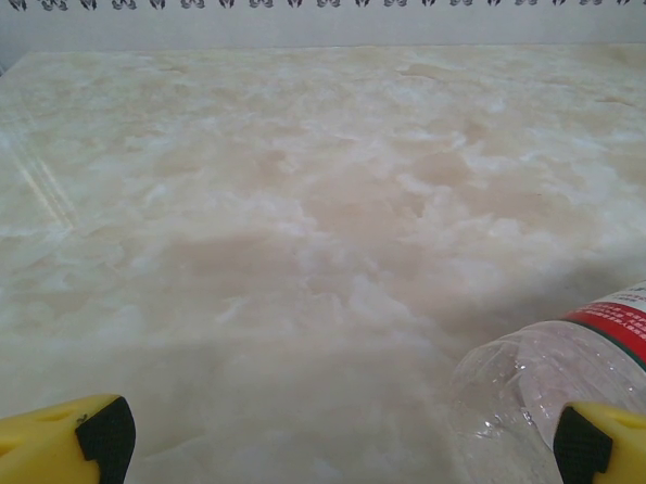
### Estimate how much forward motion is left before the fingertips draw level with the bottle at <621, 352>. Report lengths in cm. Tell me briefly.
2.4 cm.

### How far apart sideways are the gripper tips and the bottle at <621, 352>, and in what direction (cm)? Tell me briefly.
7.5 cm right or so.

